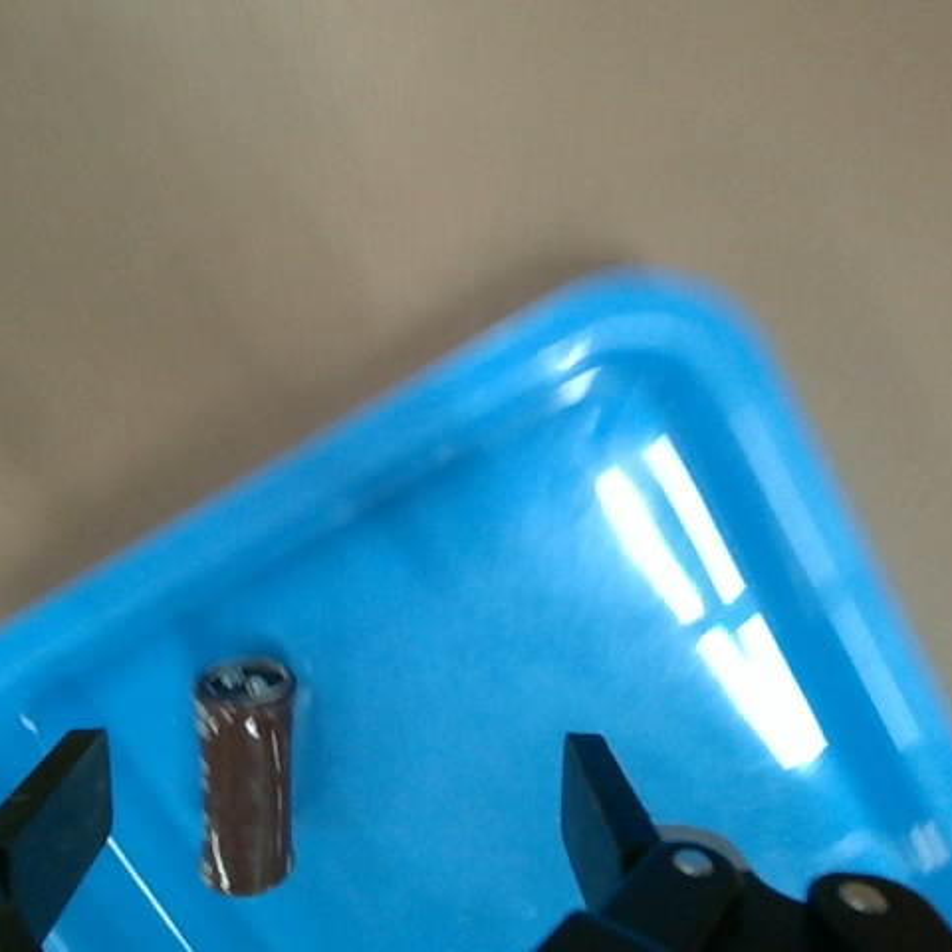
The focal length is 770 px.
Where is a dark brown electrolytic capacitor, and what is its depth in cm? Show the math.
Pixel: (244, 699)
Opposite edges: (244, 659), (244, 895)
Size in pixels = 895 - 659 = 236 px
True size ≈ 6.8 cm
Depth = focal length · true size / size in pixels = 770 · 6.8 / 236 = 22.2 cm
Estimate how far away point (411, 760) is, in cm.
23.7
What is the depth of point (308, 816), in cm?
24.4
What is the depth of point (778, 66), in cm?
19.6
